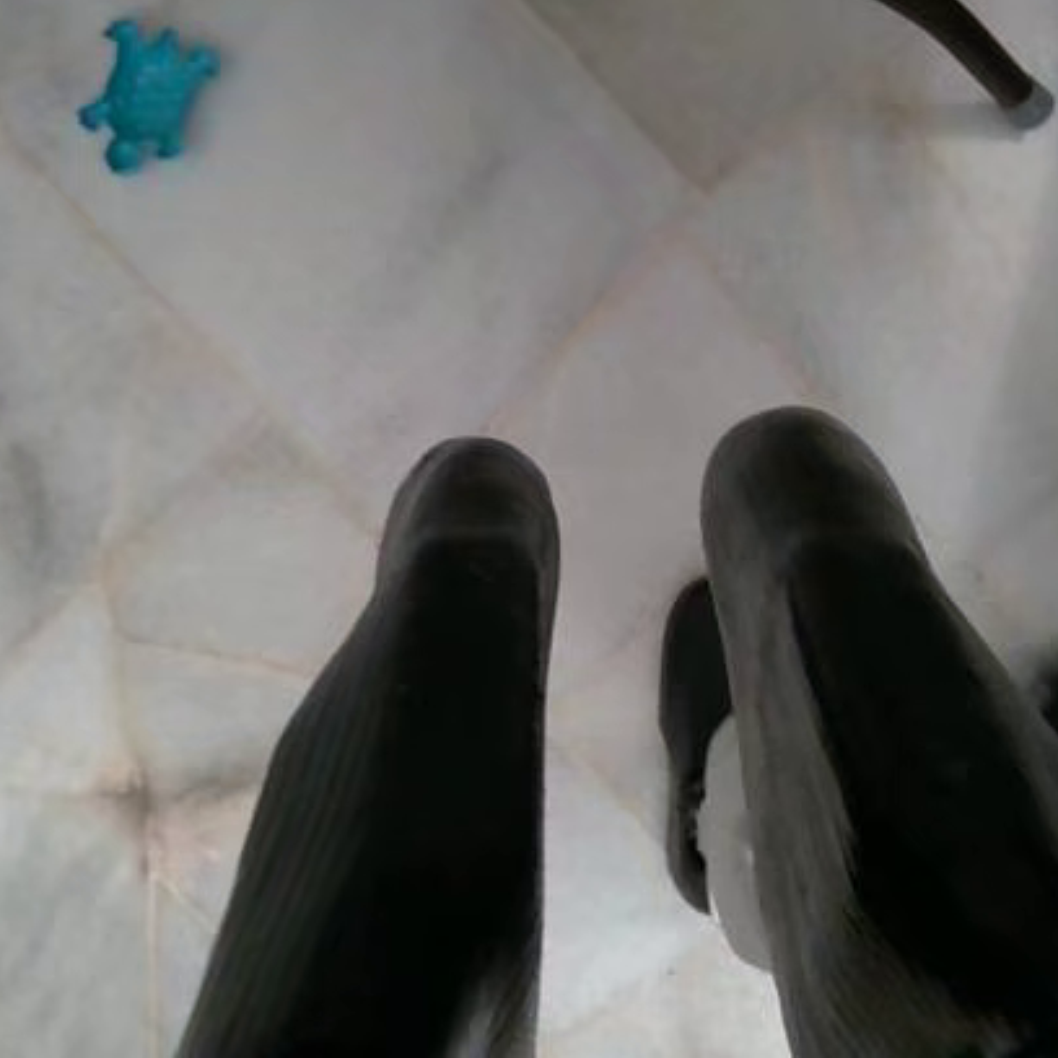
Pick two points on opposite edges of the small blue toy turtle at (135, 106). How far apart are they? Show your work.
Physical span ≈ 9.2 cm
Opposite edges: (109, 165), (171, 28)
Span in the image = √((171 - 109)² + (165 - 28)²) = 150 px
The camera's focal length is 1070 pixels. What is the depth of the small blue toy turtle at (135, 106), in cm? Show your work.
Distance = focal length × physical span / span in the image = 1070 × 9.2 / 150 = 65.6 cm
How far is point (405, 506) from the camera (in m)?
0.10
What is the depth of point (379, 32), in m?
0.65
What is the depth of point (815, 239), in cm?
64.5
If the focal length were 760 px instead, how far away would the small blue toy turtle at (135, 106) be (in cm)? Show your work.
Distance = focal length × physical span / span in the image = 760 × 9.2 / 150 = 46.6 cm
